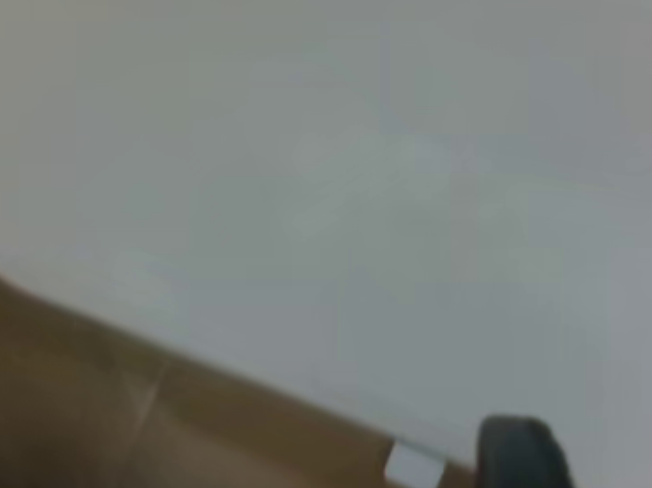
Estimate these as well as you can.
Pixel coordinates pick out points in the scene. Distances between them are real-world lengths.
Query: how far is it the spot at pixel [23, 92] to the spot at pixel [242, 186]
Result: 9.2 centimetres
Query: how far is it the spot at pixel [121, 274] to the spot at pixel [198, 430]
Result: 7.5 centimetres
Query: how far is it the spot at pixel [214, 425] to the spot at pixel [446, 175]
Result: 13.5 centimetres
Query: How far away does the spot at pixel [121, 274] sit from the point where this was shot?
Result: 39.6 centimetres
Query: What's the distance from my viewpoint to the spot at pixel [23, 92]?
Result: 40.8 centimetres
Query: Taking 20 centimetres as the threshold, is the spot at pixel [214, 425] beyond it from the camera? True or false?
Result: true
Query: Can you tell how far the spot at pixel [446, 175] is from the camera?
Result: 40.9 centimetres
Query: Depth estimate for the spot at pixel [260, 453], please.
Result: 42.6 centimetres
